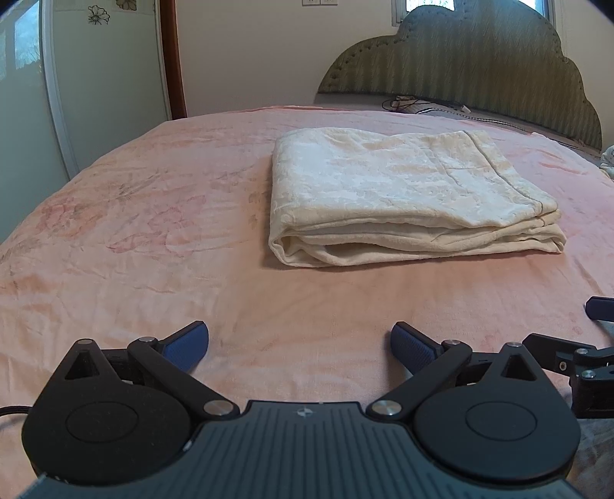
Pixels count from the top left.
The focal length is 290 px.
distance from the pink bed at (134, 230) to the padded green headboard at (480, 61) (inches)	65
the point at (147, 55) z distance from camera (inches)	37
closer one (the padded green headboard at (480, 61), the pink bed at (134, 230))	pink bed
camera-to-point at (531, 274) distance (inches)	7
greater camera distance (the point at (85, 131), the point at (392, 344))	point at (85, 131)
